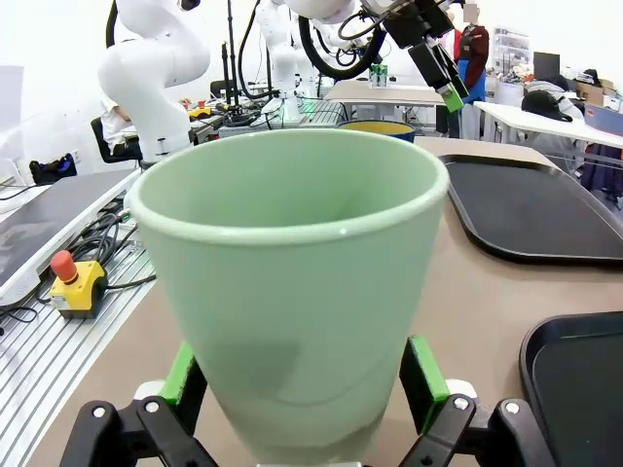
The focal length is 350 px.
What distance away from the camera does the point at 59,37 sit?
225.8 cm

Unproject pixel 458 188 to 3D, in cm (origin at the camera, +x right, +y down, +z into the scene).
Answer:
(21.5, -7.8, 48.2)

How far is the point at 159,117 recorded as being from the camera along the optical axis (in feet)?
1.916

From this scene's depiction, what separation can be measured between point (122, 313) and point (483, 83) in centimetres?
365.9

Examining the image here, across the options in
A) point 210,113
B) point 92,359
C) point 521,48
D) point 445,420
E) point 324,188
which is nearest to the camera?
point 445,420

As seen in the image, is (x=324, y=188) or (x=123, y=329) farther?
(x=123, y=329)

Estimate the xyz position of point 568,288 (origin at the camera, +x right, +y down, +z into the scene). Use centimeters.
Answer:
(24.8, 4.6, 27.6)

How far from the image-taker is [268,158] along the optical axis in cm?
12.0

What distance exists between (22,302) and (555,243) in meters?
0.866

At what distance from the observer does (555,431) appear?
0.154 m

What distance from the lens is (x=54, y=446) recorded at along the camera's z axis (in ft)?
0.517

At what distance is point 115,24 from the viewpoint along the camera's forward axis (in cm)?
56.9

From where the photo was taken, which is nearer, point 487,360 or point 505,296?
point 487,360

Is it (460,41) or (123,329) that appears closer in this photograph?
(123,329)

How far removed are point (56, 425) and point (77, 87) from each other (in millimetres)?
3635

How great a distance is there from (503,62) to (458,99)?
4.706 metres

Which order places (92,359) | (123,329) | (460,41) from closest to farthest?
(123,329), (92,359), (460,41)

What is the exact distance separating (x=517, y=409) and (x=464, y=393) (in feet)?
0.060

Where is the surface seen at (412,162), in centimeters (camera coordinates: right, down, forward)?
(3.0, -2.3, 10.0)

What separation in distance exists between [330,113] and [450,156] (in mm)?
1395

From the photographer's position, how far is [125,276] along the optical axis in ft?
1.879

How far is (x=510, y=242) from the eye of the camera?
0.347m

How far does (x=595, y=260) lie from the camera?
0.291m
